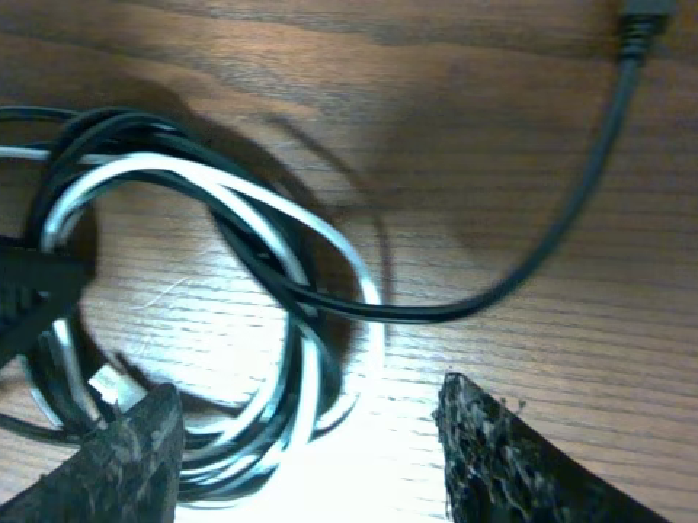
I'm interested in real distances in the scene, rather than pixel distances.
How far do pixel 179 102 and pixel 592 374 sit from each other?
14.2cm

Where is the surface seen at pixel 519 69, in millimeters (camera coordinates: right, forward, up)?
(44, 127, 50)

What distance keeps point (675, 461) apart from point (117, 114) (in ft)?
0.607

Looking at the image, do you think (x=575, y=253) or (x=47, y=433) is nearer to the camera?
(x=575, y=253)

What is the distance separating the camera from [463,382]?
9.3 cm

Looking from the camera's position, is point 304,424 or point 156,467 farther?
point 304,424

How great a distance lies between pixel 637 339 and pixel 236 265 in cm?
11.4

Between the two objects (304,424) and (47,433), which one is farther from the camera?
(47,433)

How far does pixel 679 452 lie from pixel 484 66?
0.118 m

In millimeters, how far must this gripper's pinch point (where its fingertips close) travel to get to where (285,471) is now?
53

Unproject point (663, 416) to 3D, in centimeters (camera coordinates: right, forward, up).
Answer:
(8.6, 13.8, -4.2)

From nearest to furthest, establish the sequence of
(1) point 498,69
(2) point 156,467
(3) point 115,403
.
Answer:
1. (2) point 156,467
2. (1) point 498,69
3. (3) point 115,403

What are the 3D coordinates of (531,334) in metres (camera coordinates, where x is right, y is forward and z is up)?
(0.051, 0.138, -0.021)

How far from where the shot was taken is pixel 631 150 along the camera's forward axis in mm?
127

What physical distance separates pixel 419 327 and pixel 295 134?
67 mm

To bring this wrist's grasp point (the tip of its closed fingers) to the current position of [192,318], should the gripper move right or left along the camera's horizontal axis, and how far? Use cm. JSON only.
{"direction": "left", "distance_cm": 4.0}

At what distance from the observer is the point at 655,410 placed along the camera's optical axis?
0.138m

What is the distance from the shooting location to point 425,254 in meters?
0.137

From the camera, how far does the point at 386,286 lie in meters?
0.140

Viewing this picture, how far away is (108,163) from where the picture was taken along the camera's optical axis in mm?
127

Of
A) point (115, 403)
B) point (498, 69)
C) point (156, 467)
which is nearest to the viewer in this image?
point (156, 467)

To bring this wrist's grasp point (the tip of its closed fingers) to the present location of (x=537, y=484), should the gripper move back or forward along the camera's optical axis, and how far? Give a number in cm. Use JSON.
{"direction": "back", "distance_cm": 3.3}

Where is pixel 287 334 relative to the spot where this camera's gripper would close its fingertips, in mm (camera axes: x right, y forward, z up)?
(-8, 39, 13)

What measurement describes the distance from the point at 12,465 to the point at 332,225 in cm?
15.4

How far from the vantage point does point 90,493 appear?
0.056 metres

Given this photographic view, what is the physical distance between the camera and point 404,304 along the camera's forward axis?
0.140 metres

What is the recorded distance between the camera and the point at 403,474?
0.149m
